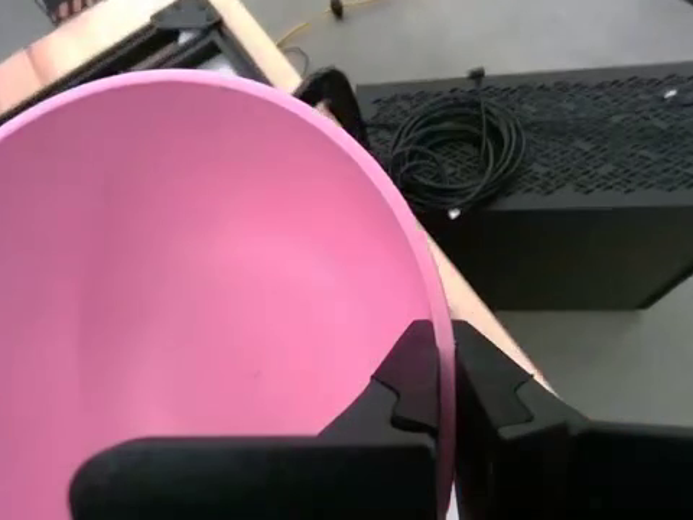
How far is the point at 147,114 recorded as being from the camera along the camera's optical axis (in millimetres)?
124

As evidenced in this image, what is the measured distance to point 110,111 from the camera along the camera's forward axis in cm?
12.3

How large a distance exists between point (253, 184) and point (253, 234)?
0.058 ft

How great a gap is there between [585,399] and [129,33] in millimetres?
1083

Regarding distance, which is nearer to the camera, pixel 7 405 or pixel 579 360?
pixel 7 405

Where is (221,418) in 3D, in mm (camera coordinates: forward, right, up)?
(153, -40, -50)

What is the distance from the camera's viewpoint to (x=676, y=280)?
2.708 feet

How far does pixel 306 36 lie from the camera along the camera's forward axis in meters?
1.662

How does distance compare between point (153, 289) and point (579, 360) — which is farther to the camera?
point (579, 360)

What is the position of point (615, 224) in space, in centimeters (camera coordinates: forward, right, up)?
(63.8, 38.2, 5.0)

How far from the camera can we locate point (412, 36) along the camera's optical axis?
1.545 m

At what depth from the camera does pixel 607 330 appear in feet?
3.507

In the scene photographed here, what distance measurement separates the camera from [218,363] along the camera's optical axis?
156mm

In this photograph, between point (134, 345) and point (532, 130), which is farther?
point (532, 130)

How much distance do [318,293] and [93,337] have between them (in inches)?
2.92

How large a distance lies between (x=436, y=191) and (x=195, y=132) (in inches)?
21.42

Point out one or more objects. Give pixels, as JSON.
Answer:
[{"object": "coiled cable", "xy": [508, 150]}]

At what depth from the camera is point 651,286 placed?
34.01 inches
